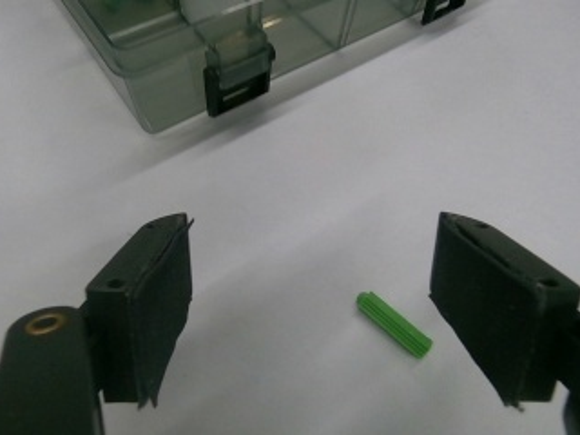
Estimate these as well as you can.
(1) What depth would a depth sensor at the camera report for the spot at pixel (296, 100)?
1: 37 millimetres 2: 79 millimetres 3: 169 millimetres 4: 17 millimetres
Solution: 3
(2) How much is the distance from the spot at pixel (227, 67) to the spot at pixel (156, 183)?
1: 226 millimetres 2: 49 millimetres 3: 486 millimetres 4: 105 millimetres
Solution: 2
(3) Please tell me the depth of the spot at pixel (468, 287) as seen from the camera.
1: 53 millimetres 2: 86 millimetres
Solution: 2
